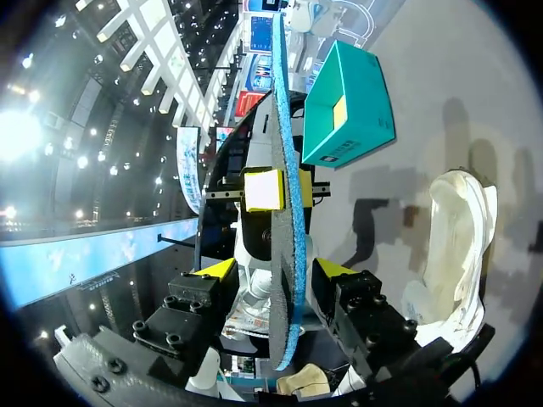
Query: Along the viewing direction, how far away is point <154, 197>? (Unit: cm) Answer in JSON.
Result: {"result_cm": 543.9}
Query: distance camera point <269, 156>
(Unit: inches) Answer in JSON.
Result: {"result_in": 104.3}
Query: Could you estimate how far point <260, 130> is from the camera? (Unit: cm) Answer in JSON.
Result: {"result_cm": 264.7}
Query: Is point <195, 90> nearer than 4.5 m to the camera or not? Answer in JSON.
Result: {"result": false}
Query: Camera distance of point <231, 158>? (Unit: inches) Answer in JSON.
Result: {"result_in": 105.6}
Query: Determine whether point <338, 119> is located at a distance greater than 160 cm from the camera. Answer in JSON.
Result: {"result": false}
